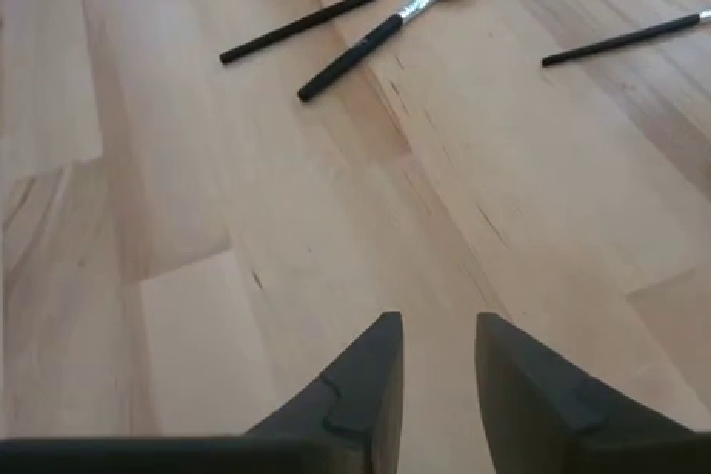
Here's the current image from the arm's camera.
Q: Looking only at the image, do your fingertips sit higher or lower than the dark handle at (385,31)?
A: In the image, the fingertips appear lower than the dark handle at (385,31).
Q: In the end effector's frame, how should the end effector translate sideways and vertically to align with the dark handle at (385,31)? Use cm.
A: It's 1.7cm to the left and 7.2cm up in the gripper's frame.
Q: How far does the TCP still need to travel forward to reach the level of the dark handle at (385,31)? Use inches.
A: Around 8.5in to go.
